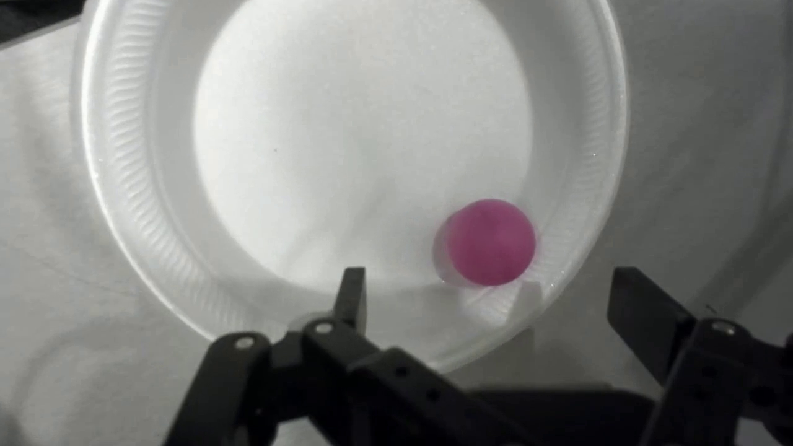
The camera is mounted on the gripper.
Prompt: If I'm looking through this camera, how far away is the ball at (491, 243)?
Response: Looks like 0.207 metres.

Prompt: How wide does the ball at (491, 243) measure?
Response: 0.042 metres wide.

